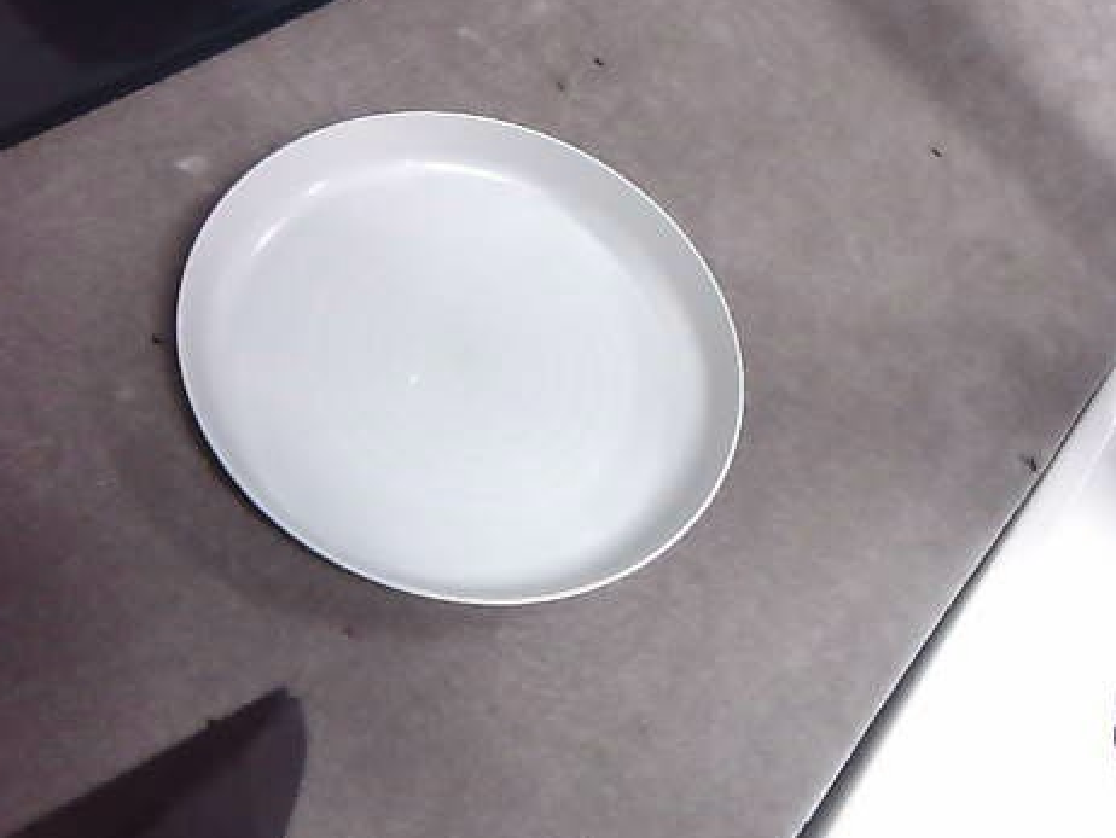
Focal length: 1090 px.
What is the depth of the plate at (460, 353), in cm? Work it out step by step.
True span ≈ 18.8 cm
Opposite edges: (184, 266), (736, 450)
Apparent span = √((736 - 184)² + (450 - 266)²) = 582 px
Distance = focal length · true span / apparent span = 1090 · 18.8 / 582 = 35.2 cm
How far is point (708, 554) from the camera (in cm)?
38.9
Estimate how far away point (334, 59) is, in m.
0.42
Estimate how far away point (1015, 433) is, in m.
0.47
